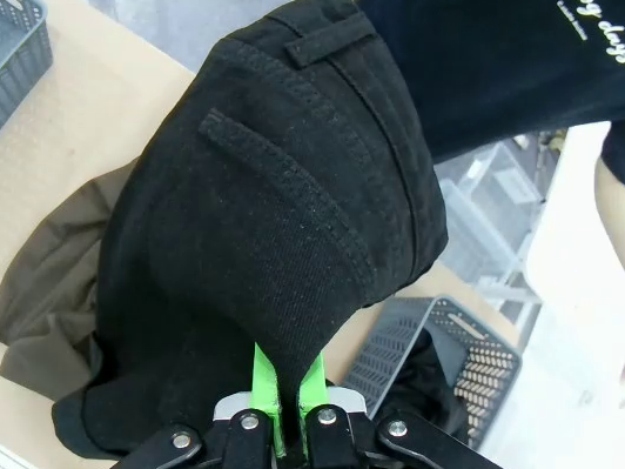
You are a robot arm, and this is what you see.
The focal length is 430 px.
Along the optical axis, the spot at pixel (x=544, y=192) is offset behind the spot at pixel (x=9, y=60) by 172 centimetres.
Measured from the camera, the farther of the spot at pixel (x=510, y=386) and the spot at pixel (x=592, y=239) is the spot at pixel (x=592, y=239).
The distance of the spot at pixel (x=81, y=74) from the spot at pixel (x=212, y=1) is about 117 centimetres.
distance from the spot at pixel (x=47, y=236) to the spot at pixel (x=544, y=192) is roughly 229 centimetres
The z-distance from the camera to the spot at pixel (x=47, y=236) is 47 centimetres.
From the spot at pixel (x=592, y=239) to the spot at pixel (x=510, y=386) it is 54 centimetres.
Between the spot at pixel (x=81, y=74) and the spot at pixel (x=212, y=1), the object deeper in the scene is the spot at pixel (x=212, y=1).
